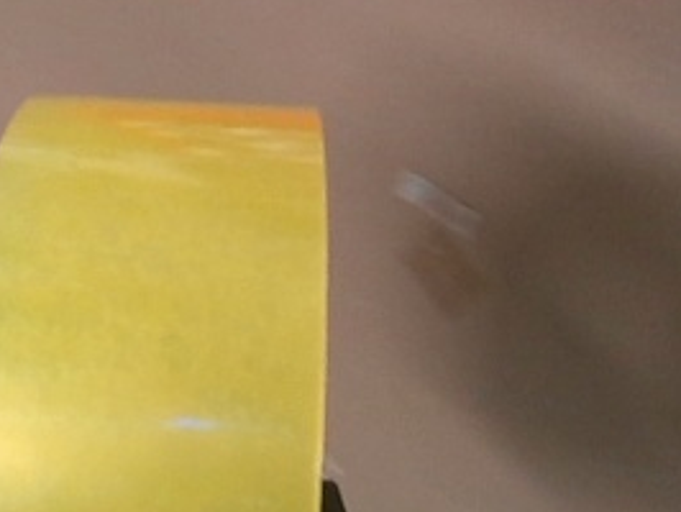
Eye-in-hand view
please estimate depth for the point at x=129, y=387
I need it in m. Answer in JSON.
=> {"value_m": 0.127}
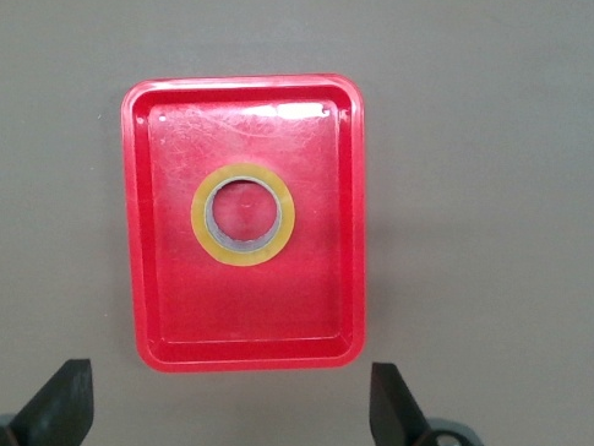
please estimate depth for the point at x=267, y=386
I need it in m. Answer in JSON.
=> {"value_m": 0.591}
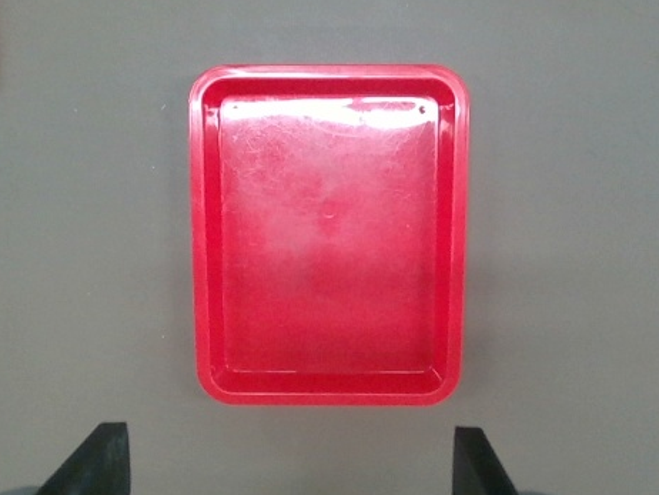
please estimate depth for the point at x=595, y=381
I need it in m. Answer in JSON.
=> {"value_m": 0.580}
